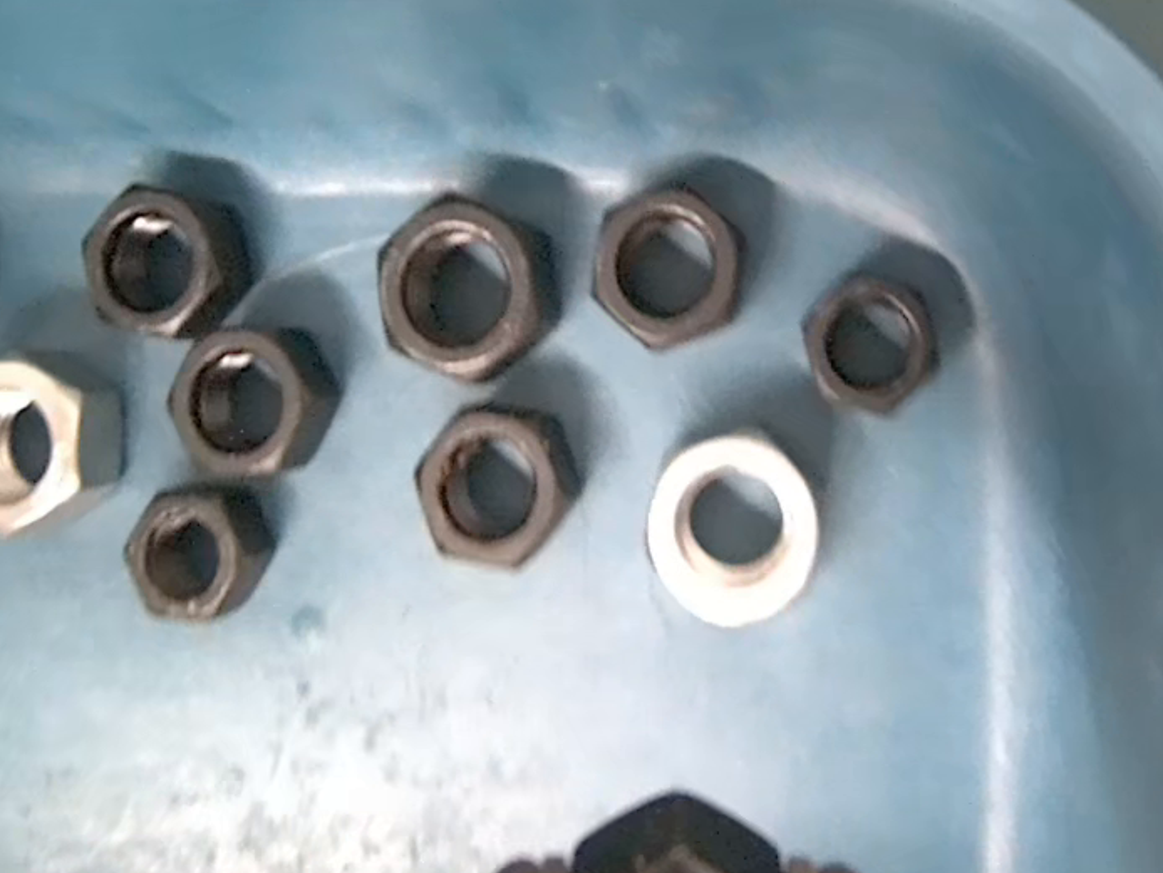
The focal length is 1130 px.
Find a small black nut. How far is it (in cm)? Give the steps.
Position in the image: (165, 258)
Edges: (86, 247), (246, 277)
Apparent size = √((246 - 86)² + (277 - 247)²) = 163 px
Physical size ≈ 2.5 cm
Distance from the camera = focal length · physical size / apparent size = 1130 · 2.5 / 163 = 17.3 cm
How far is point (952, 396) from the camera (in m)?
0.169
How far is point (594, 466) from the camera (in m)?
0.176
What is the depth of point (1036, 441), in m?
0.166
